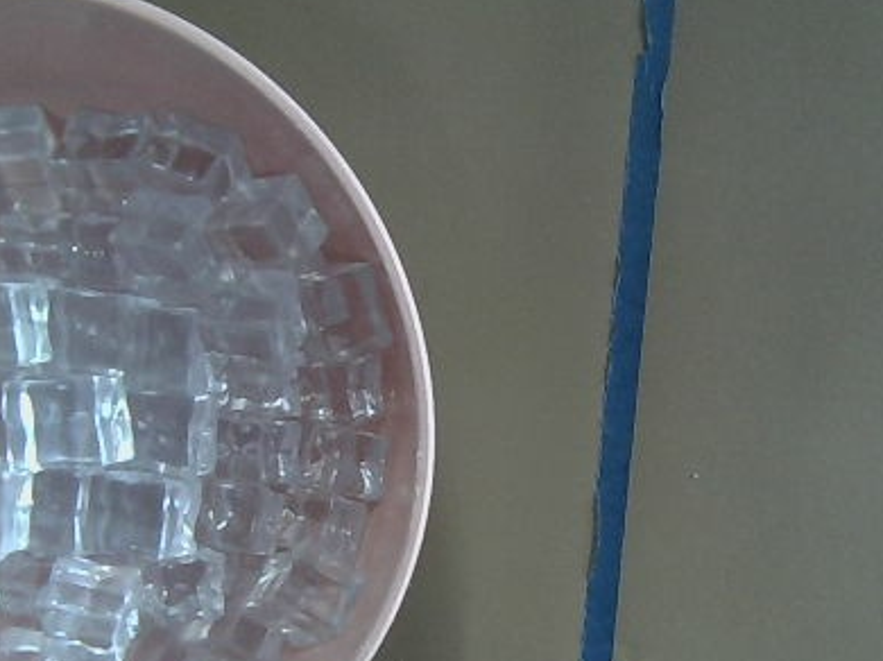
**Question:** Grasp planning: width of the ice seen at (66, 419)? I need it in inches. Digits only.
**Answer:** 1.3

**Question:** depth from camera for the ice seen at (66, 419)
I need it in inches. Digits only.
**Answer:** 11.1

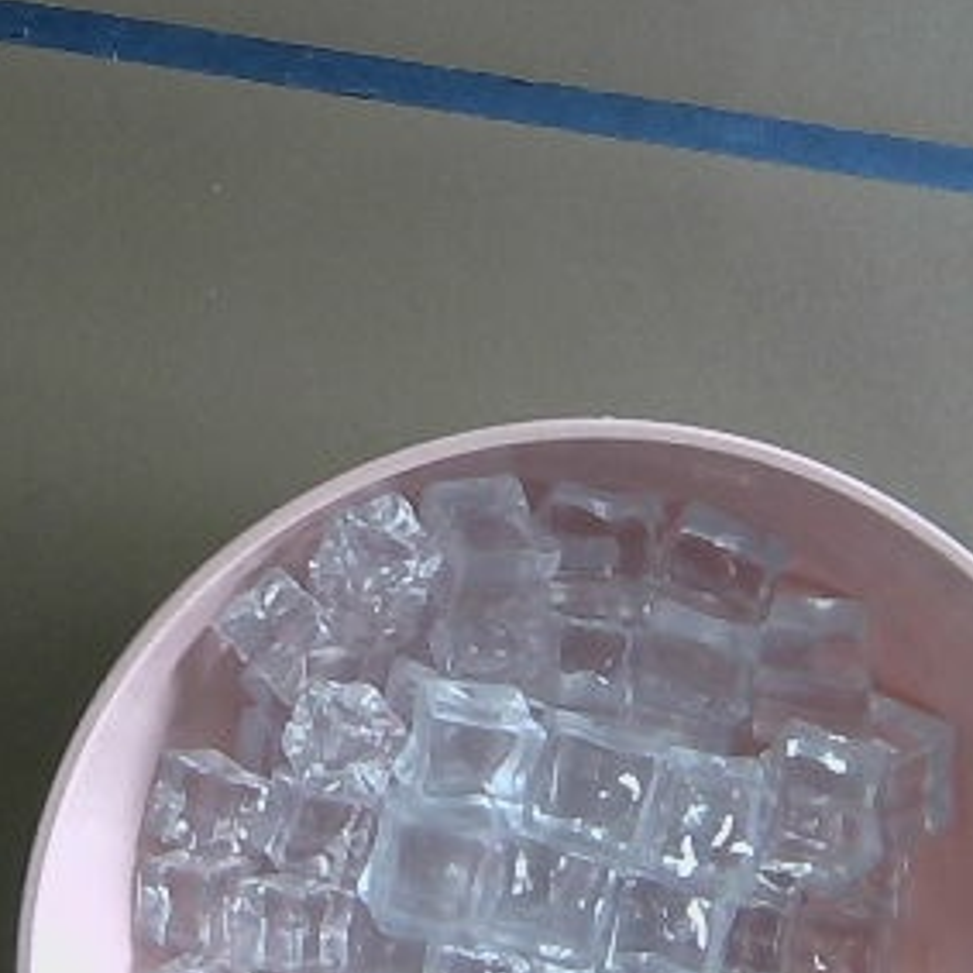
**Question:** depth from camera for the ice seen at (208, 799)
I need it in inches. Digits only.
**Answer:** 13.1

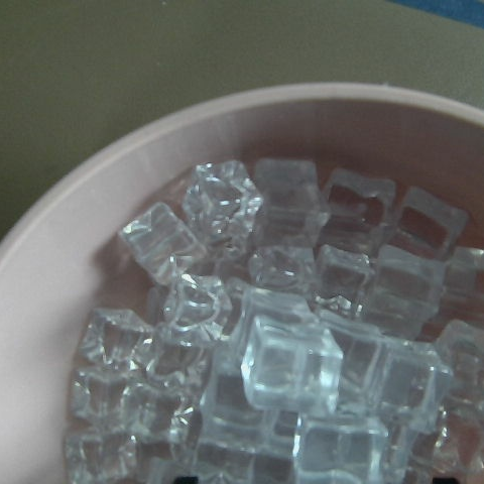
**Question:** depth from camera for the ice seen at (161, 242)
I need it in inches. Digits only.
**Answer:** 6.0

